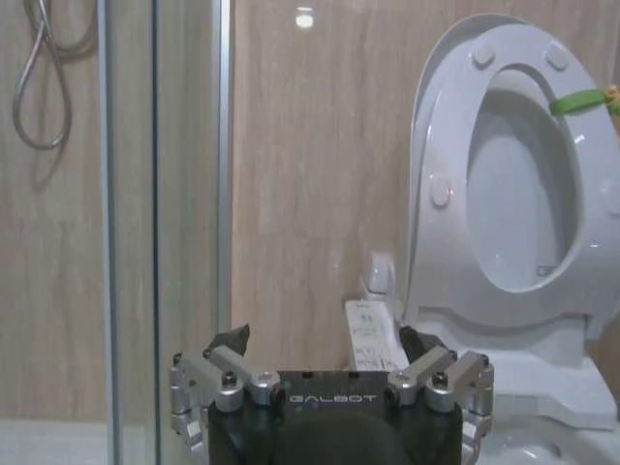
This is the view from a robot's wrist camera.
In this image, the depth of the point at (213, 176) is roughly 83.9 centimetres.
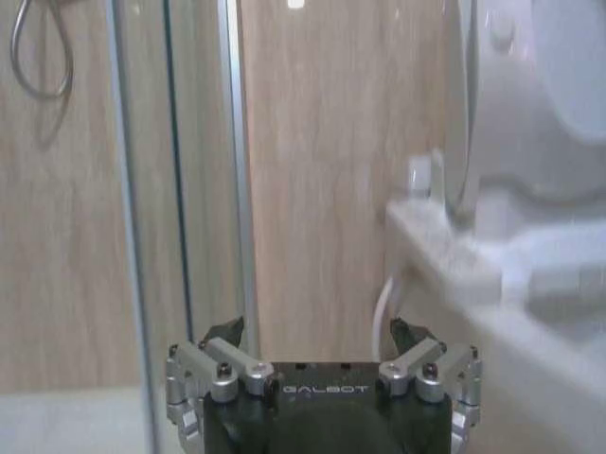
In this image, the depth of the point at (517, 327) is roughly 40.4 centimetres.
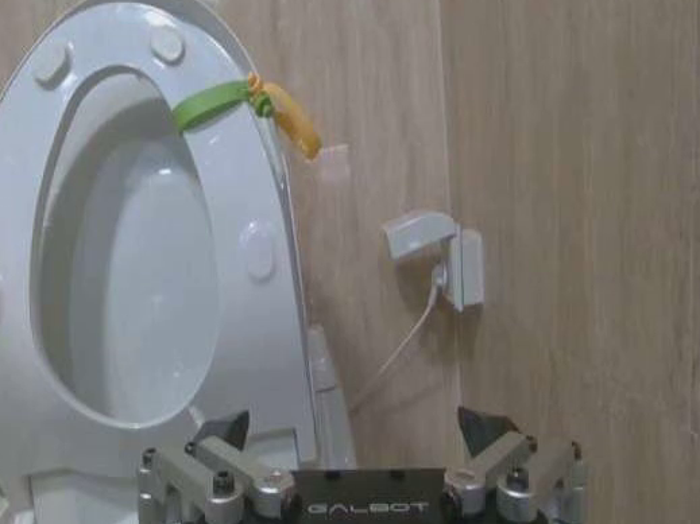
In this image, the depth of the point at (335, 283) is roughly 83.9 centimetres.
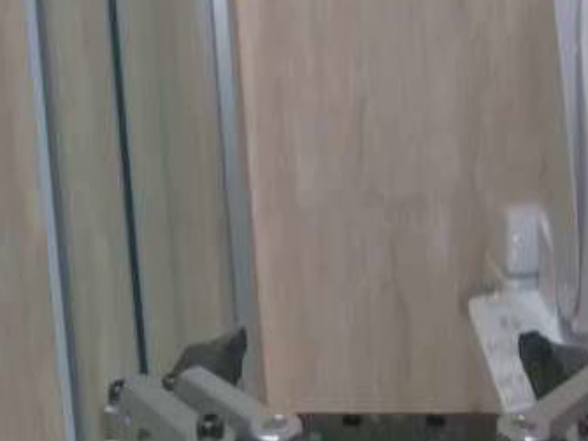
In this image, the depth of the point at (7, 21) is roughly 98.7 centimetres.
